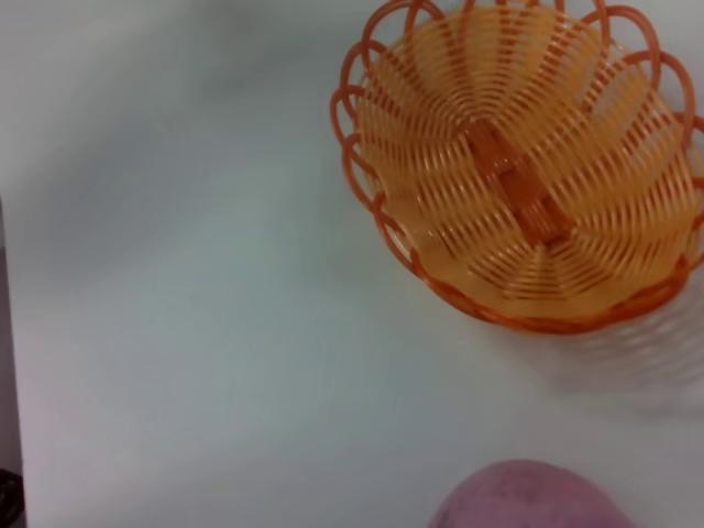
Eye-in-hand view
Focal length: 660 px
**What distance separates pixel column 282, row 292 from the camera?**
29.4 centimetres

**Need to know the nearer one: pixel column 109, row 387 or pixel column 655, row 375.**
pixel column 655, row 375

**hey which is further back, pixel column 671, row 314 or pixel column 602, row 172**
pixel column 602, row 172

